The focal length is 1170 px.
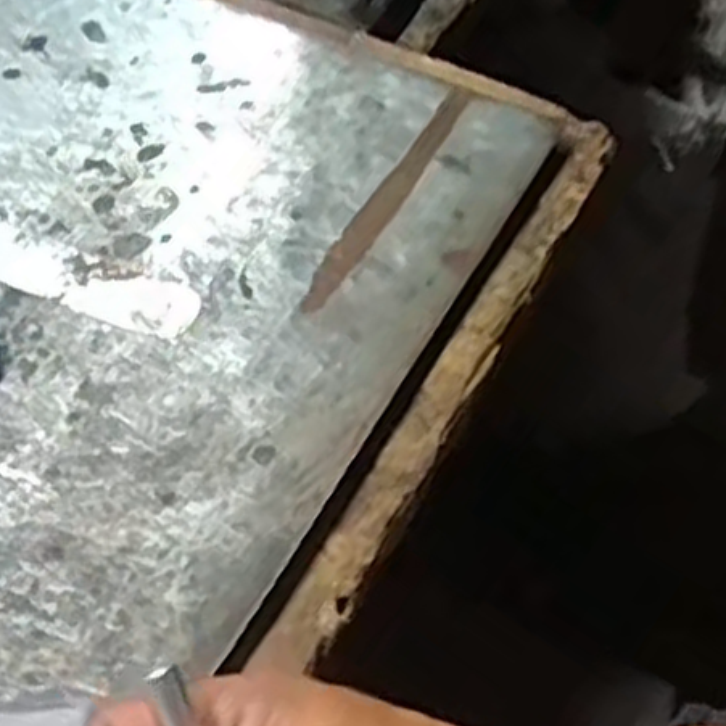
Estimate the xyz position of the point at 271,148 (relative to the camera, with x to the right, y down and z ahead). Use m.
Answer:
(-0.038, -0.089, 0.483)

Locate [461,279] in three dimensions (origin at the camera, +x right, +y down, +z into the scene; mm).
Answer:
(37, -32, 443)

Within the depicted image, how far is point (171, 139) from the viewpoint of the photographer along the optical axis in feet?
1.607

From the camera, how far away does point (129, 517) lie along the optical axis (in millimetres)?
384

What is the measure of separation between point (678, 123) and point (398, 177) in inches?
20.00

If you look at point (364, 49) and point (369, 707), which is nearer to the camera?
point (369, 707)

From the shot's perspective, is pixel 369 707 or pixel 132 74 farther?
pixel 132 74

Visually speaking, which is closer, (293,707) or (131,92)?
(293,707)

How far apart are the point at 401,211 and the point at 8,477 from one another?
184 mm

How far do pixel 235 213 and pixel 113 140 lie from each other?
69 millimetres

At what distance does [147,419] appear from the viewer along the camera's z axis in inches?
16.00

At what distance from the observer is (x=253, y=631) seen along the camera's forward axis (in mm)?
360

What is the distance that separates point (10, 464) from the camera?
15.51 inches

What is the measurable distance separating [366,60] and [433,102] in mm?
42

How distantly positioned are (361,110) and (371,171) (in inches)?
1.49

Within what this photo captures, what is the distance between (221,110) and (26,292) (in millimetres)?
122

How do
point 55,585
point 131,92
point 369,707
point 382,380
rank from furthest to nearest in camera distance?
point 131,92, point 382,380, point 55,585, point 369,707

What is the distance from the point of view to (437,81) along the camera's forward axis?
1.673 feet

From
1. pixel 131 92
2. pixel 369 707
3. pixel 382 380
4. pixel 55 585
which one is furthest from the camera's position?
pixel 131 92

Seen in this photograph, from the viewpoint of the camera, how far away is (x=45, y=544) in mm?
376

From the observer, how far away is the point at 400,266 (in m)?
0.448

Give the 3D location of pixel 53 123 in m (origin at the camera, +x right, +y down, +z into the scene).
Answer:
(-0.132, -0.103, 0.492)

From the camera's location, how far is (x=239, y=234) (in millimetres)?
459
